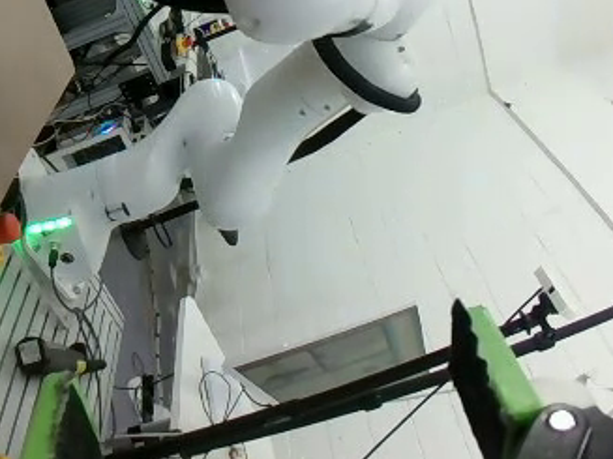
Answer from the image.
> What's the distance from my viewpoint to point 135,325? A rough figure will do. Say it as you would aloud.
three hundred fifty-two centimetres
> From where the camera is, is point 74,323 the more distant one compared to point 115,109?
no
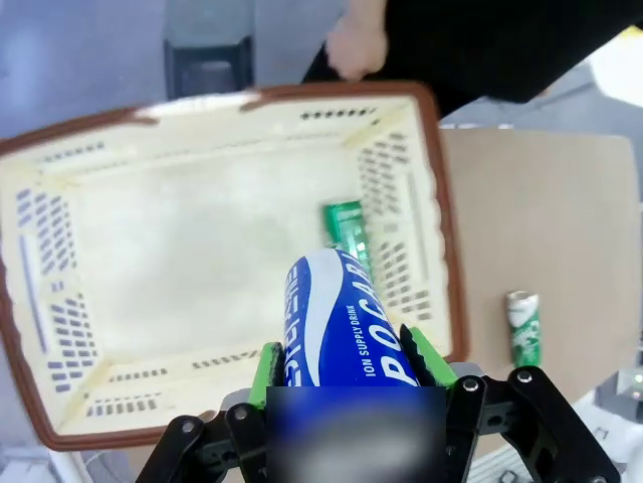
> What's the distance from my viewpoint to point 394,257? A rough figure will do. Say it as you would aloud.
forty centimetres
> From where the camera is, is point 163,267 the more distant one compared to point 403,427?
yes
